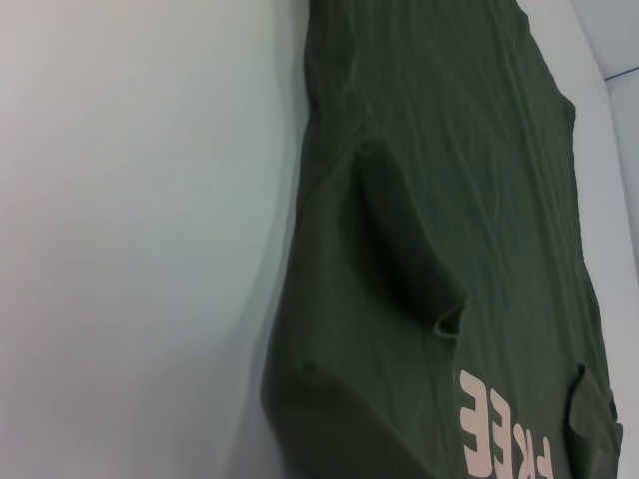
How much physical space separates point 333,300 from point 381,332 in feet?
0.140

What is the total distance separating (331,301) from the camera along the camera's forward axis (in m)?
0.235

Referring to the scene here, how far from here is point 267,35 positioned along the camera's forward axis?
10.16 inches

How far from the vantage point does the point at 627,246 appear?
36.45 inches

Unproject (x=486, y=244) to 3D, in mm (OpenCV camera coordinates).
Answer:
(118, 1, 413)

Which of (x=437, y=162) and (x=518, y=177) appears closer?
(x=437, y=162)

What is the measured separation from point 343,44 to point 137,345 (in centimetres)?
17.4

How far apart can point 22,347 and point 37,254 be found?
2.3 cm

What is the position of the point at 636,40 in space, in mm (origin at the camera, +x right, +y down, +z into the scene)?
(555, -349, 1052)

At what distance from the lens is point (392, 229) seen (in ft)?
0.861

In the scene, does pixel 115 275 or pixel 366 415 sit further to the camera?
pixel 366 415

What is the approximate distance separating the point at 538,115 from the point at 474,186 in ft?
0.833

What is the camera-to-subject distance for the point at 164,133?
196 mm

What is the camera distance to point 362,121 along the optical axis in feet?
0.881

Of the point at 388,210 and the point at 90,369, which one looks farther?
the point at 388,210

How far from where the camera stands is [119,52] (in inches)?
7.41

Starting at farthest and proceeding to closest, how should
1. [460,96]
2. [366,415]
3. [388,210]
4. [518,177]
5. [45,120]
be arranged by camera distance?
[518,177]
[460,96]
[388,210]
[366,415]
[45,120]

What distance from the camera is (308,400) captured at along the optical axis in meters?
0.213

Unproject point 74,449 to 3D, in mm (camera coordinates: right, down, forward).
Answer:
(-57, 50, 148)

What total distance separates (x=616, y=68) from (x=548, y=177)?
25.61 inches

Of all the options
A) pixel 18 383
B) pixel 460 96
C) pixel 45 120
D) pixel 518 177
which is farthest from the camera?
pixel 518 177

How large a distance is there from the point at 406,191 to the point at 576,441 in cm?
31.0

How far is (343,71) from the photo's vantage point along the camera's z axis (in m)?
0.273
